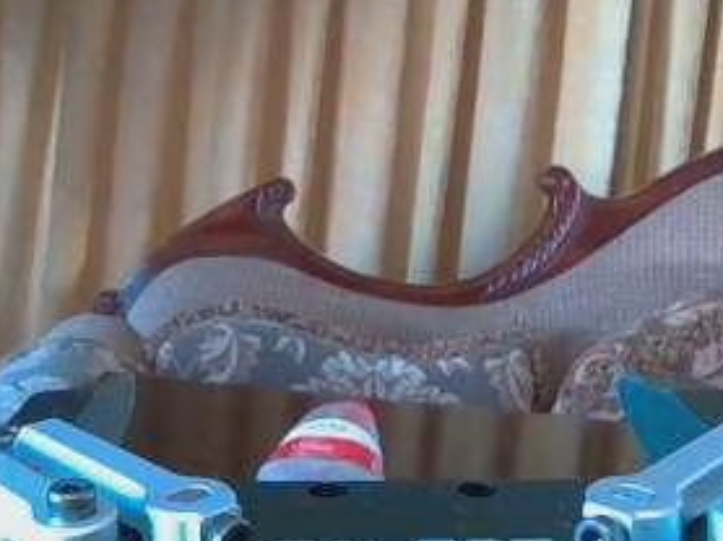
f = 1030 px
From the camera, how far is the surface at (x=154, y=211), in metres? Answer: Approx. 2.61 metres
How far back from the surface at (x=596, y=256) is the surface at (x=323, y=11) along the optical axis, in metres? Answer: Approx. 0.44 metres
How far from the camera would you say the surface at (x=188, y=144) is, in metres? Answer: Approx. 2.58 metres
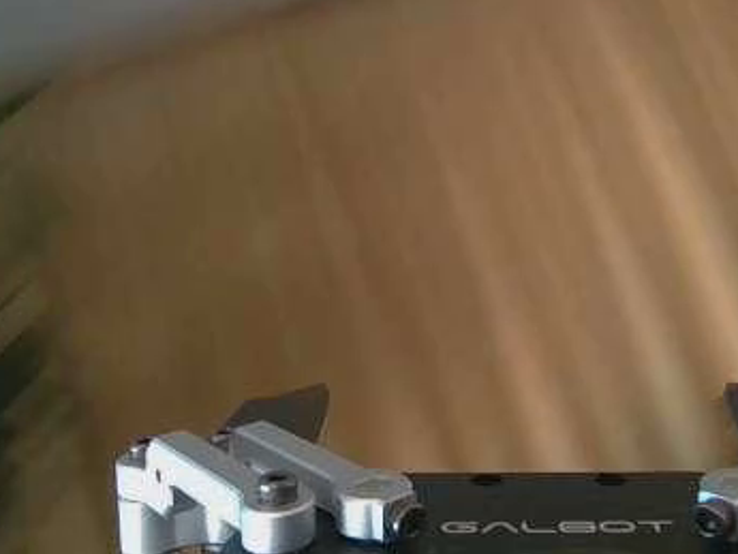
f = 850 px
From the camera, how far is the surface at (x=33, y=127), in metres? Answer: Approx. 1.42 metres
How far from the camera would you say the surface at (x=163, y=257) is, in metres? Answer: Approx. 1.38 metres
